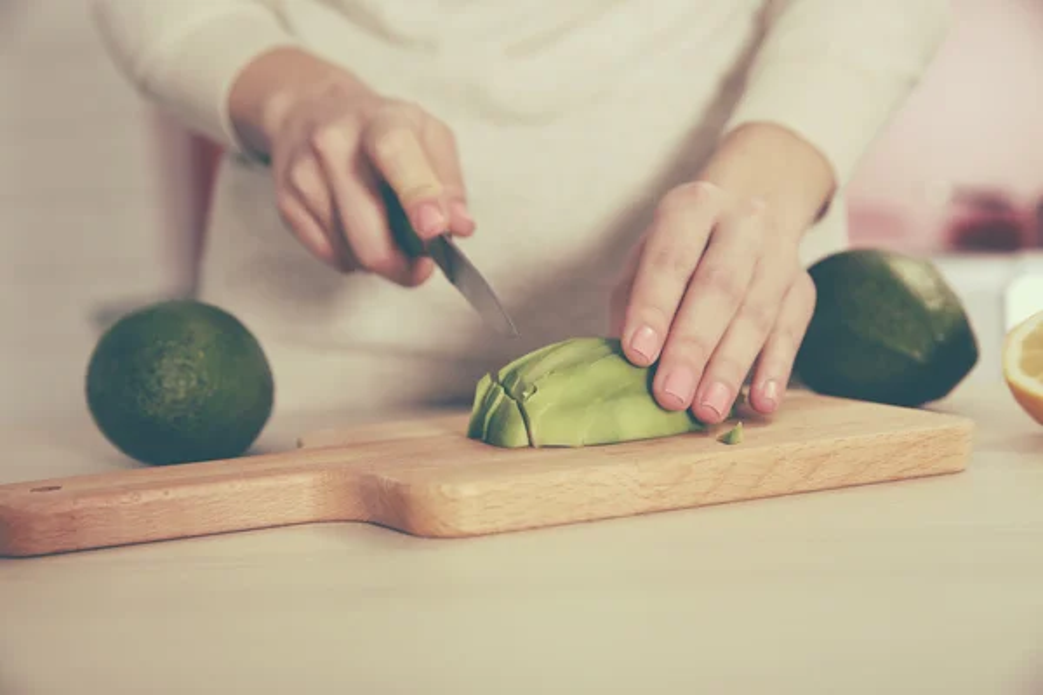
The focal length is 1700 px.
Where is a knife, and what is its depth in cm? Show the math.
Position in the image: (449, 266)
Edges: (381, 188), (517, 332)
Size in the image = √((517 − 381)² + (332 − 188)²) = 198 px
Physical size ≈ 10.3 cm
Depth = focal length × physical size / size in the image = 1700 × 10.3 / 198 = 88.4 cm
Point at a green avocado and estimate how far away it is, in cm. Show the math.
Position in the image: (885, 330)
Edges: (816, 310), (977, 358)
Size in the image = √((977 − 816)² + (358 − 310)²) = 168 px
Physical size ≈ 9.0 cm
Depth = focal length × physical size / size in the image = 1700 × 9.0 / 168 = 91.1 cm
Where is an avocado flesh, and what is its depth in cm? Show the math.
Position in the image: (572, 400)
Edges: (475, 400), (703, 423)
Size in the image = √((703 − 475)² + (423 − 400)²) = 229 px
Physical size ≈ 10.7 cm
Depth = focal length × physical size / size in the image = 1700 × 10.7 / 229 = 79.4 cm
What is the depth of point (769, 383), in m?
0.83
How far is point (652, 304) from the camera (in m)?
0.82
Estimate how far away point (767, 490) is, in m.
0.76
